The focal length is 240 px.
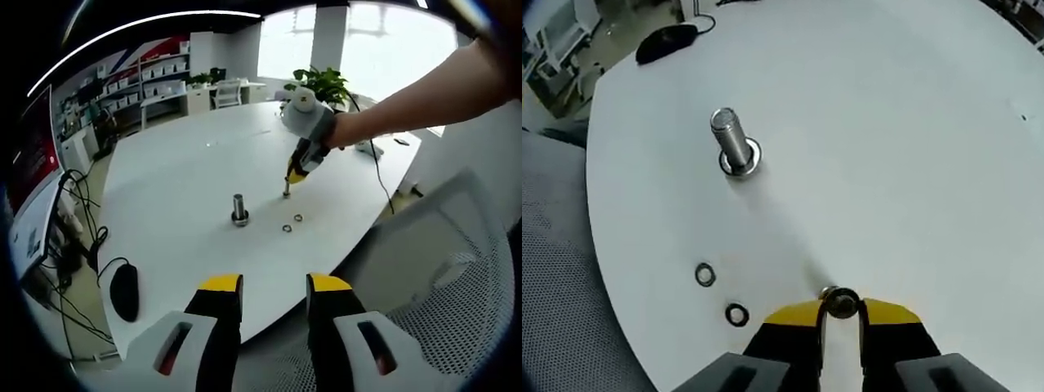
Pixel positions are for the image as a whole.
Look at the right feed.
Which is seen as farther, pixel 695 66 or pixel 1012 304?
pixel 695 66

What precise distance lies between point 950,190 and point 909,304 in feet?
0.379

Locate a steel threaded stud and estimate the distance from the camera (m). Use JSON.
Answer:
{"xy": [729, 141], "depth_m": 0.158}

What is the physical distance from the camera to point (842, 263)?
0.170 metres

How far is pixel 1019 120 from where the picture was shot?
0.207 m

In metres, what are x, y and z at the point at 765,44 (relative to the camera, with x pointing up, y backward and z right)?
(0.202, -0.270, -0.034)

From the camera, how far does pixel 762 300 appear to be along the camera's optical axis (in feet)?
0.542

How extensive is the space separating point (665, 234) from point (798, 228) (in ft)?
0.396

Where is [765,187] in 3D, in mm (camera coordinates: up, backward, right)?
(7, -196, -15)

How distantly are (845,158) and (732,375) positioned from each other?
18.5 centimetres

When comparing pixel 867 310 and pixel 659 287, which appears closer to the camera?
pixel 867 310

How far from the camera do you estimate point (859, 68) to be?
242 mm

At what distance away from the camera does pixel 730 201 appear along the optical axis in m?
0.195

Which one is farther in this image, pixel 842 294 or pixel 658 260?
pixel 658 260

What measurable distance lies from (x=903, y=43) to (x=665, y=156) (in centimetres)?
35.3

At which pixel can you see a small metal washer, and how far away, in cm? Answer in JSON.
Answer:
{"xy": [842, 302], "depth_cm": 11.5}

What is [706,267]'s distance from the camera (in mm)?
177

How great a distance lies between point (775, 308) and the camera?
16.2cm

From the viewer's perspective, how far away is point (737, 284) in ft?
0.561

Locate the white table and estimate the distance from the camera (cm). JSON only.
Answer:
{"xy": [907, 131], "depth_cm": 20.6}
